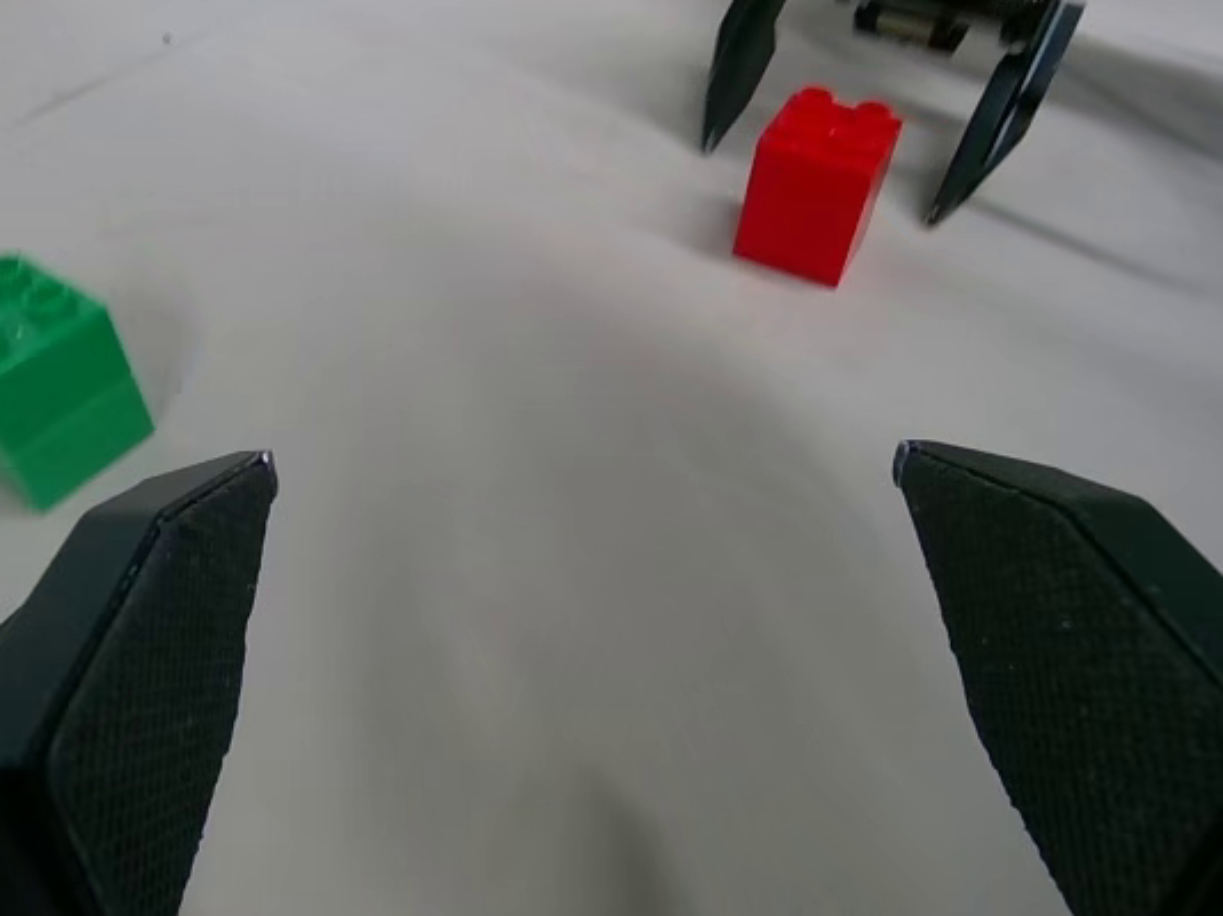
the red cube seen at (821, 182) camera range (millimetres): 228
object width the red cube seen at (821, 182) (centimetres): 3
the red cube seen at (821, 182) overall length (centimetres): 5
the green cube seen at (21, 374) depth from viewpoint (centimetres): 17
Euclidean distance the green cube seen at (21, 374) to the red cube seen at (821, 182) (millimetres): 189
